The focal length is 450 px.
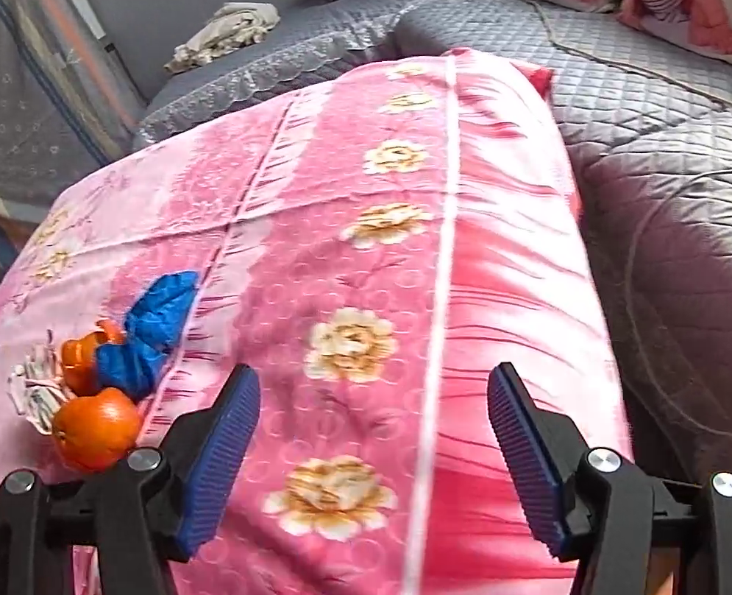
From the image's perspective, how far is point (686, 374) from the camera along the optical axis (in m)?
0.390

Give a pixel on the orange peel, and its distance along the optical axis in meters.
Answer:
(79, 366), 0.279 meters

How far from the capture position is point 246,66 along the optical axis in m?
1.265

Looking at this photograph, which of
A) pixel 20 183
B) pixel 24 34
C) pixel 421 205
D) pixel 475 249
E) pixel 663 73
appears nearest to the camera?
pixel 475 249

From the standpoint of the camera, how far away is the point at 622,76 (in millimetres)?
561

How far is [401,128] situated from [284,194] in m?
0.112

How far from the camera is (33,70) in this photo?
137.4cm

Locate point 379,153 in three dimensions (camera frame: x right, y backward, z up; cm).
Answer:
(1.1, -34.2, 11.2)

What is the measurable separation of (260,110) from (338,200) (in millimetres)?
271

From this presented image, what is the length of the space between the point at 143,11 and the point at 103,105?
24.99 inches

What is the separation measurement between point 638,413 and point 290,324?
47.7 centimetres

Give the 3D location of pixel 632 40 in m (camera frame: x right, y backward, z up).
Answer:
(0.509, -0.647, 0.475)

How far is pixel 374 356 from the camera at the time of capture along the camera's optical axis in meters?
0.223

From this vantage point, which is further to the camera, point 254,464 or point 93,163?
point 93,163

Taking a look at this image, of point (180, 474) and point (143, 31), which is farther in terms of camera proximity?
point (143, 31)

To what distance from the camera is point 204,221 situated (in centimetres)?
38.7

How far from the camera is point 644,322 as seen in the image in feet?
1.421

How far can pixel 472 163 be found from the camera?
0.318 metres

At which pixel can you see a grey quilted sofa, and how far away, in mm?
[708,218], 345 mm
